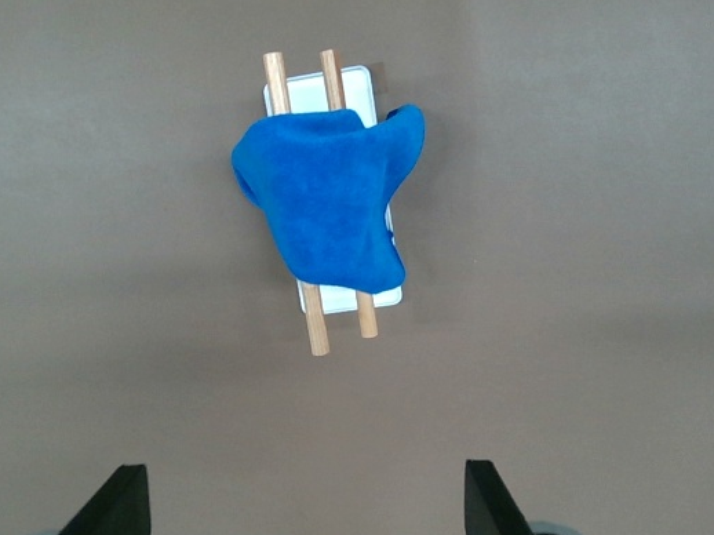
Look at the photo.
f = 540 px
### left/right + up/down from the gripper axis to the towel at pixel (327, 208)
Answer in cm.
0.3 left and 8.7 up

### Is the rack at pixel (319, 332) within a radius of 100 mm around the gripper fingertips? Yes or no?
No.

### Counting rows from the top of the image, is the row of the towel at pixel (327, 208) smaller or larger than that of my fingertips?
Smaller.

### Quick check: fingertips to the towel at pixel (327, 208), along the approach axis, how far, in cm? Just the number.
25.7

